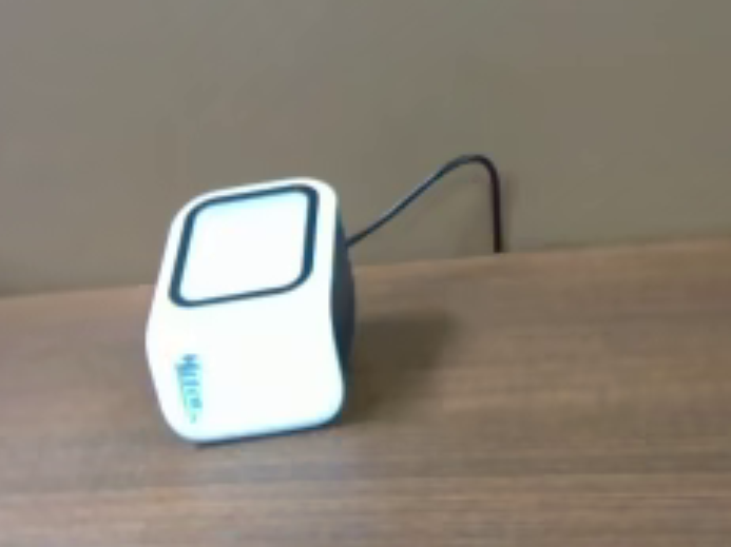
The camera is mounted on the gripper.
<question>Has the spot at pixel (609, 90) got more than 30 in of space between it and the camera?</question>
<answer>no</answer>
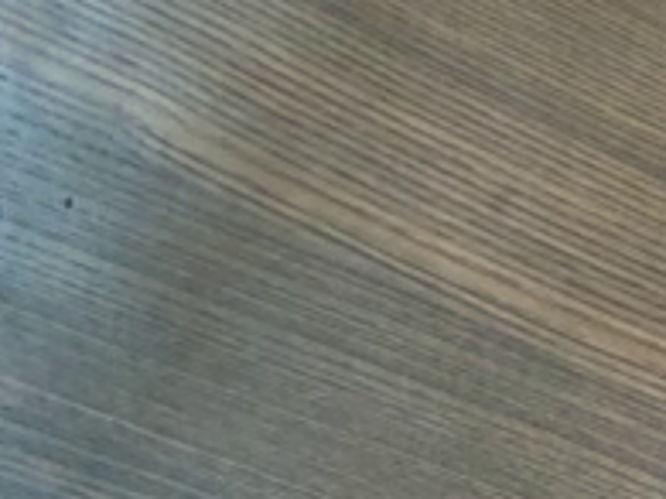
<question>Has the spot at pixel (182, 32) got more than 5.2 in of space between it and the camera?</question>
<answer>yes</answer>
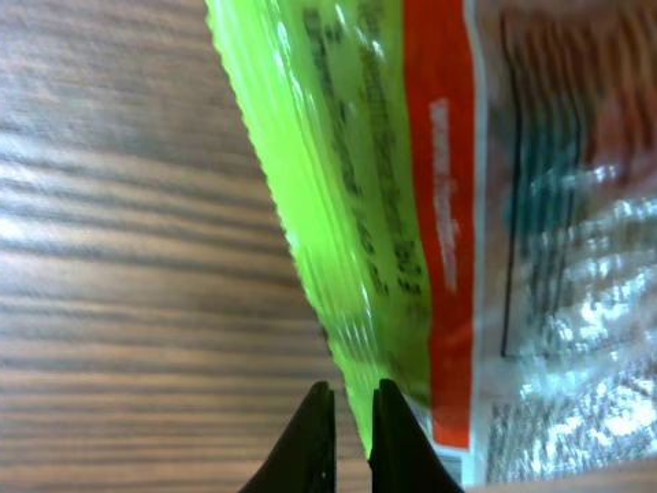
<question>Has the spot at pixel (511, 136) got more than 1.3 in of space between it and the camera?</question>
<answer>yes</answer>
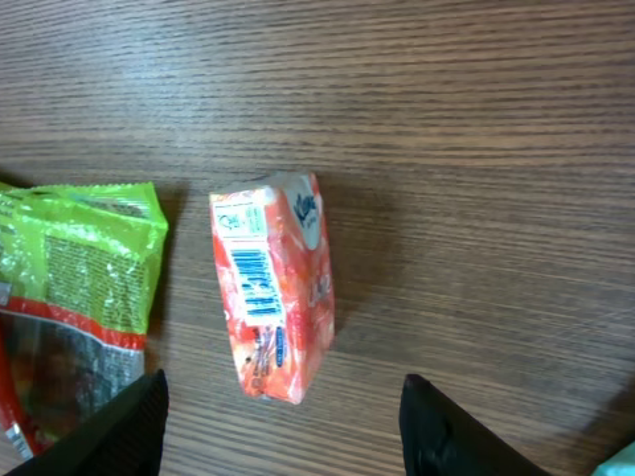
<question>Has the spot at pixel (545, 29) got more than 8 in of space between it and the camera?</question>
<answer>no</answer>
